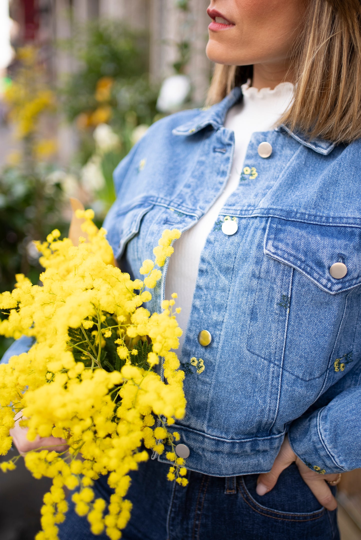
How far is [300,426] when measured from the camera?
72 centimetres

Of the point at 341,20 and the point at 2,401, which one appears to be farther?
the point at 341,20

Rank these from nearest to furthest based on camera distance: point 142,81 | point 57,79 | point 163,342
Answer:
point 163,342, point 142,81, point 57,79

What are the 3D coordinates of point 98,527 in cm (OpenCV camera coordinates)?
(-10, 30, 45)

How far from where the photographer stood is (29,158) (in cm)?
285

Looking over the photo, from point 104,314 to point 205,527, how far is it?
0.48 metres

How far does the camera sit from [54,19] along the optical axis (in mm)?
8219

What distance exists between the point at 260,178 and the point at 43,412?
0.57 metres

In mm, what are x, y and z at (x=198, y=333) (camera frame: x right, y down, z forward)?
(33, 119, 730)

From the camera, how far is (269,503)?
753 millimetres

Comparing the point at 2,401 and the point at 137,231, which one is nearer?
the point at 2,401

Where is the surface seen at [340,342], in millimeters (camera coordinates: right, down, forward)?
(290, 131, 700)

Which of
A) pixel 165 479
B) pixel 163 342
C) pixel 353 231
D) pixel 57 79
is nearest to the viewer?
pixel 163 342

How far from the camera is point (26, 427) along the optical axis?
1.90ft

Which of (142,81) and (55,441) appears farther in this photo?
(142,81)

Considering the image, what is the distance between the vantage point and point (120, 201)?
98 centimetres

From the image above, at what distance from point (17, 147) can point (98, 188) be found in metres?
3.17

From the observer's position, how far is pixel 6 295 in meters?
0.58

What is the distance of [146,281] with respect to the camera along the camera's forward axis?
0.55 m

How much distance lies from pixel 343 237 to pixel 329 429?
1.10ft

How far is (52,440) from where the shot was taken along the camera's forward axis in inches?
26.7

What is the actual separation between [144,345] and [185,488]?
372 millimetres

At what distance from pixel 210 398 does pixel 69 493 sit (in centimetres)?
70
